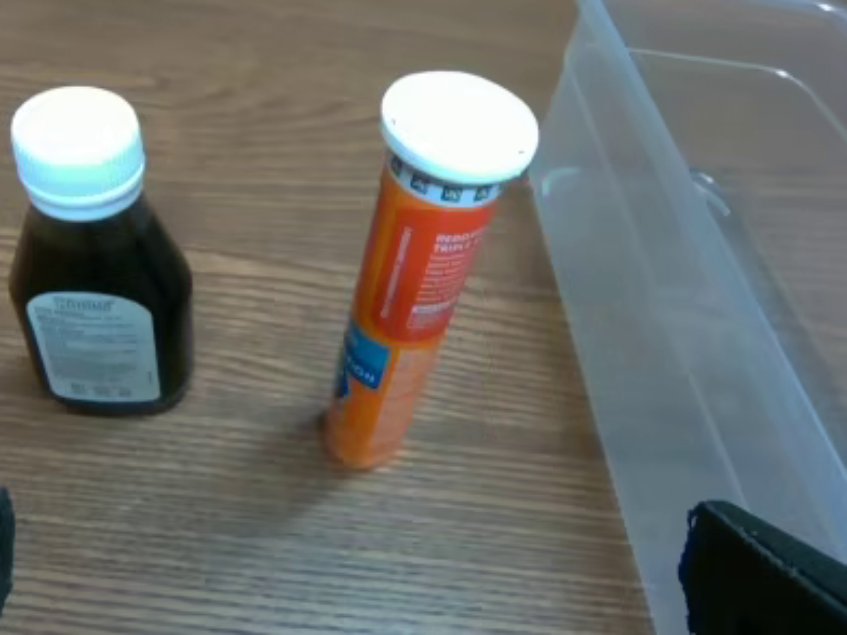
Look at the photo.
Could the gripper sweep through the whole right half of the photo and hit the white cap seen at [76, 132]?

no

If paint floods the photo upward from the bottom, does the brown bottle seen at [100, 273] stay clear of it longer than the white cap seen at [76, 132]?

no

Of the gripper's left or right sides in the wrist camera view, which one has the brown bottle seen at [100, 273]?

left

